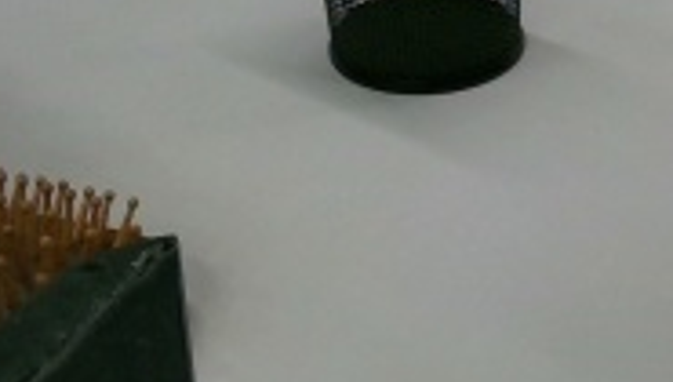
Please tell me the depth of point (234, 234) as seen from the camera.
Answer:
Estimated at 25.3 cm.
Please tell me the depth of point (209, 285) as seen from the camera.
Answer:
Estimated at 23.6 cm.
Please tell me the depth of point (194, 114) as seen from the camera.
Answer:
Estimated at 31.5 cm.
